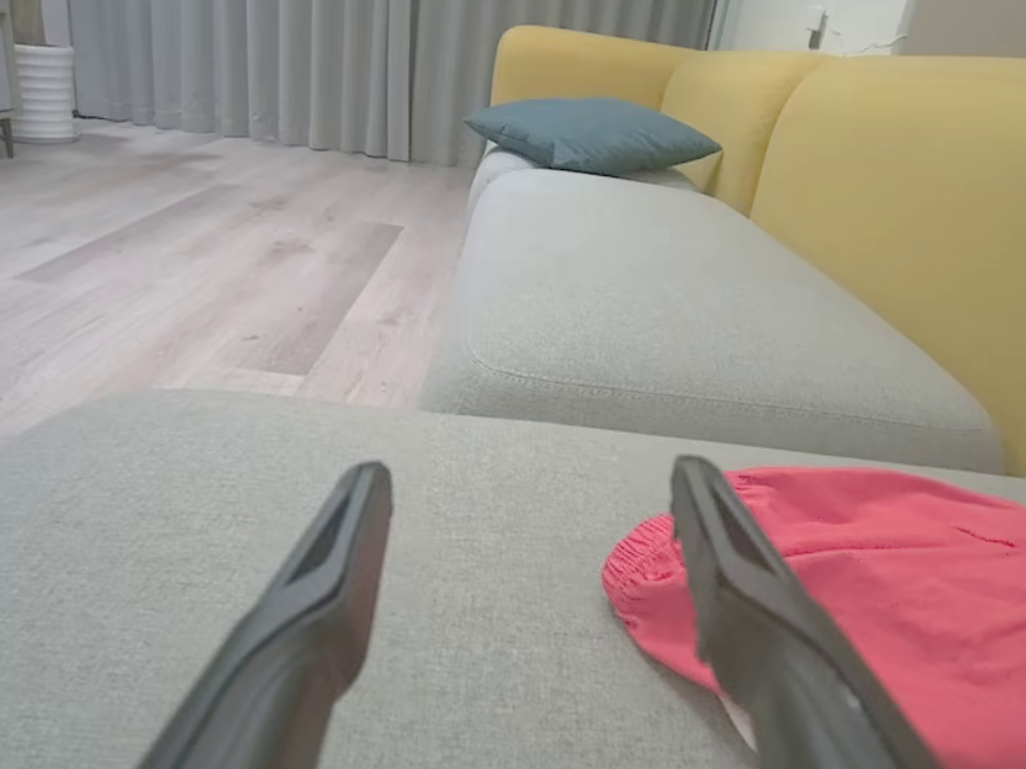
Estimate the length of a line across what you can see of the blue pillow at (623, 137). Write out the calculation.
True size: about 56.3 cm
Opposite edges: (483, 137), (709, 137)
Apparent size = 709 - 483 = 226 px
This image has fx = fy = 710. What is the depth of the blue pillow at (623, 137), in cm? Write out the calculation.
Depth = focal length * true size / apparent size = 710 * 56.3 / 226 = 176.9 cm
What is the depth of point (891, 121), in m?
1.052
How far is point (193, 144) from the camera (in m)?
3.228
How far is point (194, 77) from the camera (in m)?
3.413
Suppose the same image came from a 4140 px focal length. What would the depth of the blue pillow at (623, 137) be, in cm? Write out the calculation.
Depth = focal length * true size / apparent size = 4140 * 56.3 / 226 = 1031.3 cm
